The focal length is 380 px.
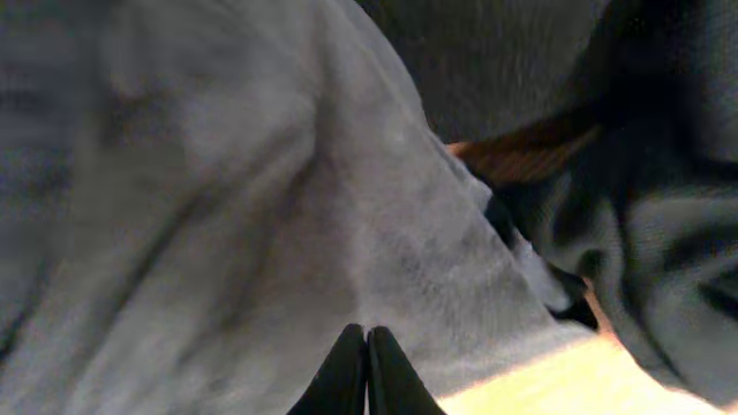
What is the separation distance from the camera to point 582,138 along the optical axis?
8.6cm

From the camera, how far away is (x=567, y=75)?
7.5cm

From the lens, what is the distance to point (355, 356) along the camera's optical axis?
7.4 cm

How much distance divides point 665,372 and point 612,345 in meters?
0.032

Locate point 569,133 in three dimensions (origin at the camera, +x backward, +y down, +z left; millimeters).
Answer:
(-89, -17, -49)

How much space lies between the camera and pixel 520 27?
0.071m

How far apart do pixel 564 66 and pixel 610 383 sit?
0.379 ft

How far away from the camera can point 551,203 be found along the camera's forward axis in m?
0.085

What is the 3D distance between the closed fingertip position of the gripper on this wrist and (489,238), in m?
0.045

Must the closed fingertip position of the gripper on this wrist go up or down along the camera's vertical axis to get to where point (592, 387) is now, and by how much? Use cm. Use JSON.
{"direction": "down", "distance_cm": 3.0}

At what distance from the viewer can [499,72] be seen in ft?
0.262

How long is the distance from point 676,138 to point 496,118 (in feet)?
0.113

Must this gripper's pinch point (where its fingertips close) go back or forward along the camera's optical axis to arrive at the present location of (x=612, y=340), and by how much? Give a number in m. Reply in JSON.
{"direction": "forward", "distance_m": 0.028}

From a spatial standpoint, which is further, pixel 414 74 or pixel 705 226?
pixel 414 74

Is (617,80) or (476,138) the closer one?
(617,80)

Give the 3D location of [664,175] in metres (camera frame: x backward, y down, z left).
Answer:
(-0.067, -0.006, -0.054)

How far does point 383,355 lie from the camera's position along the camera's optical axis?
7.4cm

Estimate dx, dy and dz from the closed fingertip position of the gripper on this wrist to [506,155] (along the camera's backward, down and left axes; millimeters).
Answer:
(-7, -49, -39)

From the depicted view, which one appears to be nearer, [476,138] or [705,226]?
[705,226]

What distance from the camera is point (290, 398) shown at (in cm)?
13.8

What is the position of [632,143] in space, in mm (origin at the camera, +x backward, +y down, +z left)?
(-73, -12, -52)

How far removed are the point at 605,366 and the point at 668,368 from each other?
40 millimetres

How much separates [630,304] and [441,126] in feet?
0.195

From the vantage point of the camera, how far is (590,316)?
0.382 ft

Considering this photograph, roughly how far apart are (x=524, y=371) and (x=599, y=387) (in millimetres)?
26
